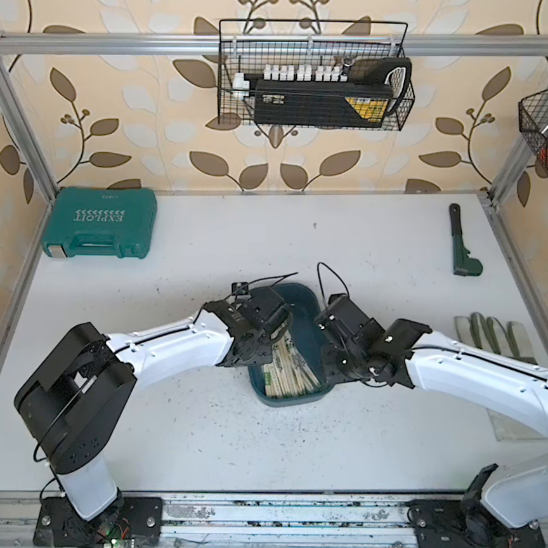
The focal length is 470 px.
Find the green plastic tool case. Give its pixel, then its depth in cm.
(115, 221), 110.4 cm
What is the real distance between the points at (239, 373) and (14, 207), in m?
0.638
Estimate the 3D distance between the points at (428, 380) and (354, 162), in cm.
72.0
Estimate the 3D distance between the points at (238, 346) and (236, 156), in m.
0.636
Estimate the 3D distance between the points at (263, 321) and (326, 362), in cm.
15.5
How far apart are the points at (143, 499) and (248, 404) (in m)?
0.238
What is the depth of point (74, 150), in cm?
116.2
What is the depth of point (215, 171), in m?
1.207
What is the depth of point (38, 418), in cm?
47.6
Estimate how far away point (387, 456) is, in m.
0.844
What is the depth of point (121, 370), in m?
0.476
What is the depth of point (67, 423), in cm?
46.0
